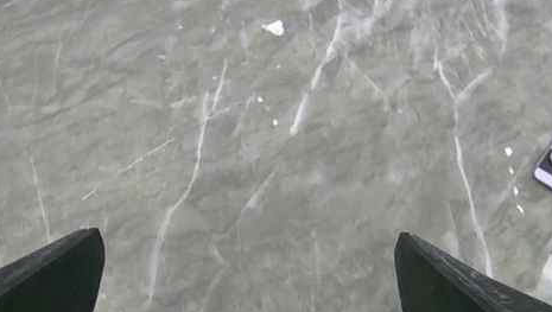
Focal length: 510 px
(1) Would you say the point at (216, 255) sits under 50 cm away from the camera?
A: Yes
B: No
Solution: A
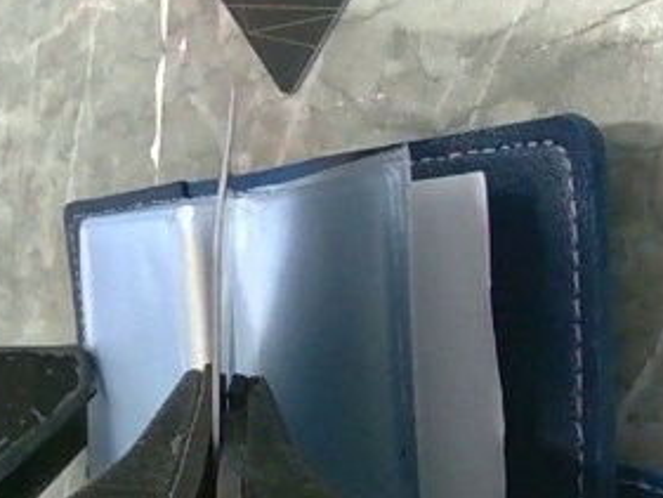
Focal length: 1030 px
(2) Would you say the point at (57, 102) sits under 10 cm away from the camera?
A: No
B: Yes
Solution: A
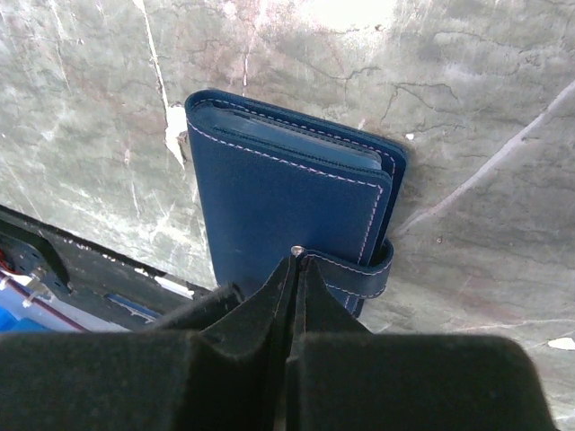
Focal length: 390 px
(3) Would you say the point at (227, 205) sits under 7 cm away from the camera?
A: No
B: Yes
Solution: A
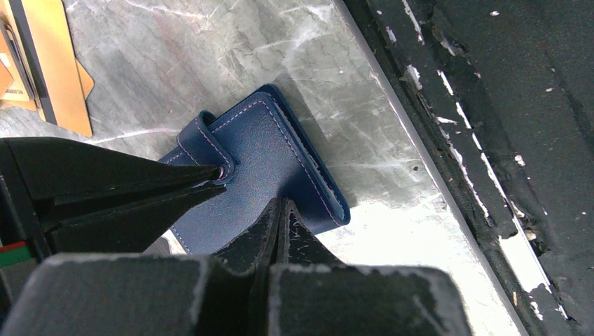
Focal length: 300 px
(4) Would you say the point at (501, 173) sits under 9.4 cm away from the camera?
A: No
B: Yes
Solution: A
